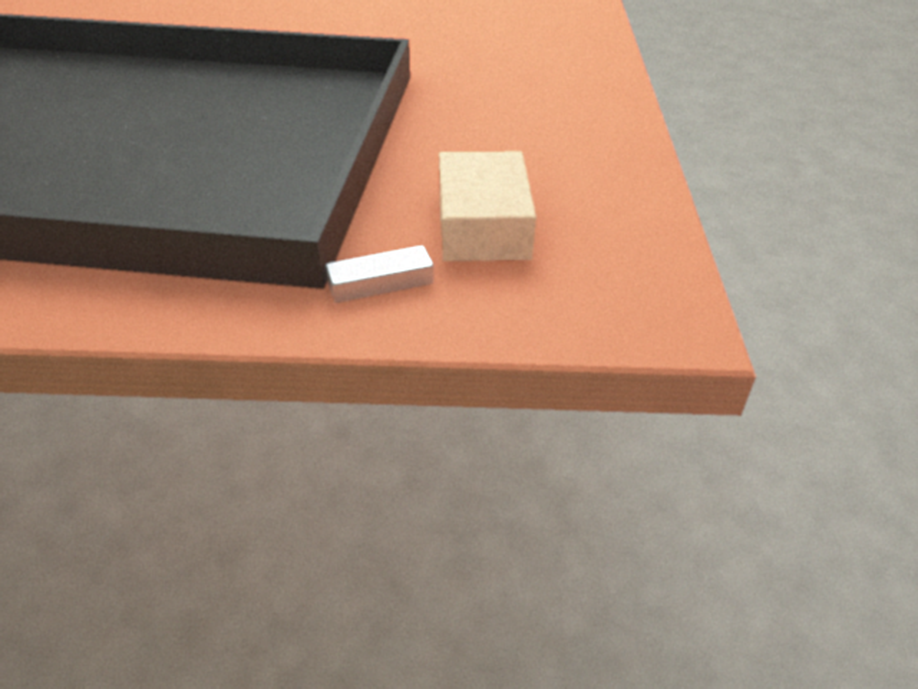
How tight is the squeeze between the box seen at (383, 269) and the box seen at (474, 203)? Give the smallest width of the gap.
Approx. 1.0 centimeters.
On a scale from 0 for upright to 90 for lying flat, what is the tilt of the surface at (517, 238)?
Approx. 0 degrees.
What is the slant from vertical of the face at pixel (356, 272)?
Approx. 88 degrees.
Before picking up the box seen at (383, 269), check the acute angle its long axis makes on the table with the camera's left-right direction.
Approx. 19 degrees.
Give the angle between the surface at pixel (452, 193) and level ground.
Approx. 0 degrees.
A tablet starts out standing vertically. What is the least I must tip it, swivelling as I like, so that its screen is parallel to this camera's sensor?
Approx. 43 degrees.
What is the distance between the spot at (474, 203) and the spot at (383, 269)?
Approx. 6.0 centimeters.
